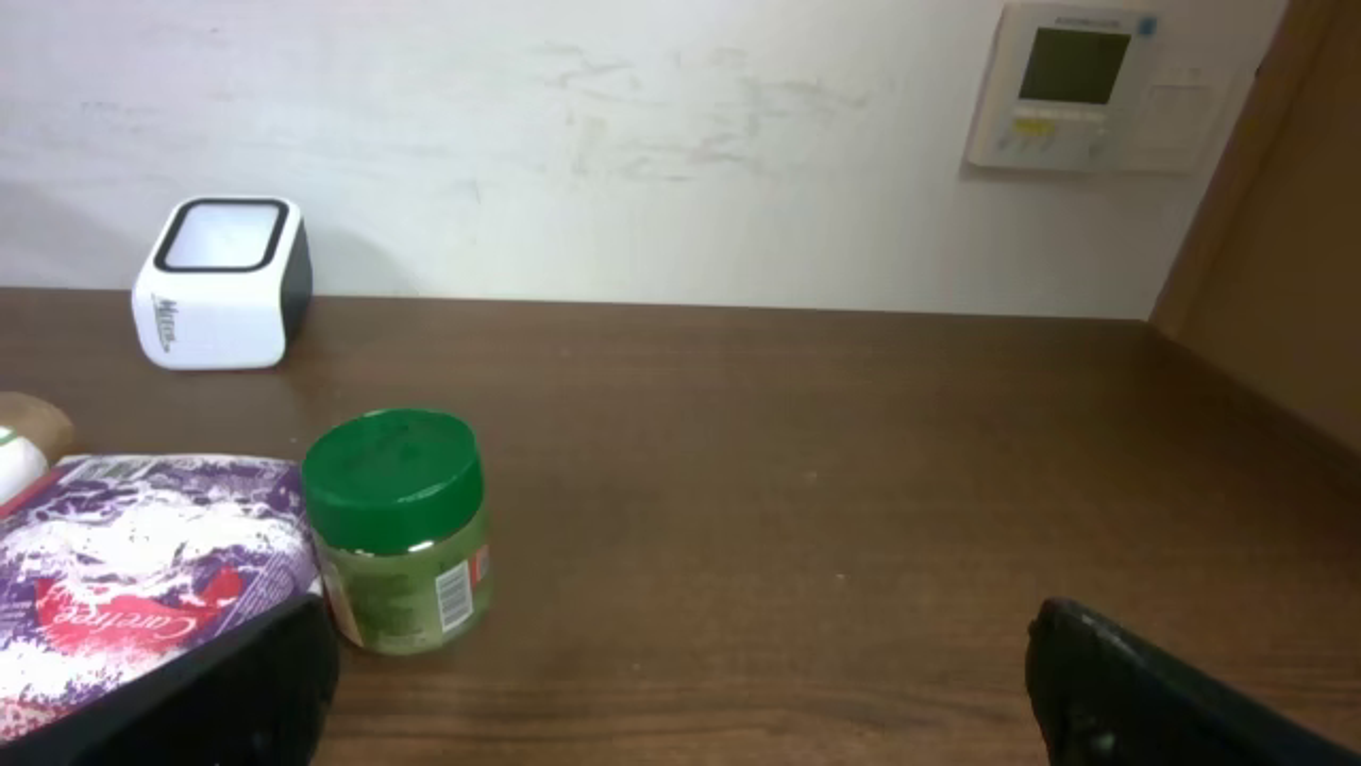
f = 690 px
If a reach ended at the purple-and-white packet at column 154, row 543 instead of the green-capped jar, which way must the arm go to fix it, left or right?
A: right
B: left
A
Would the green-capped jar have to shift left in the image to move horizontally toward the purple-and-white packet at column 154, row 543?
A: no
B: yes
B
